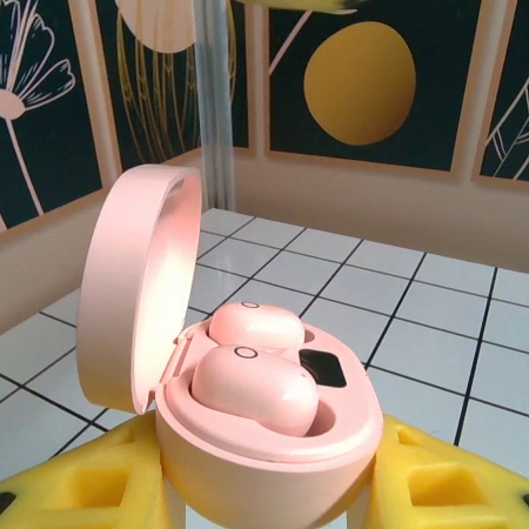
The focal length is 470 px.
> Longest side of the seated pink earbud at x=241, y=381 — how long?
2.0 centimeters
> Grasp planning: width of the seated pink earbud at x=241, y=381?
1.1 centimeters
> What distance is the pale pink charging case at x=258, y=481 from the camera at?
6.5 centimeters
> How much distance separates the camera from the seated pink earbud at x=241, y=381?
7.2 centimeters
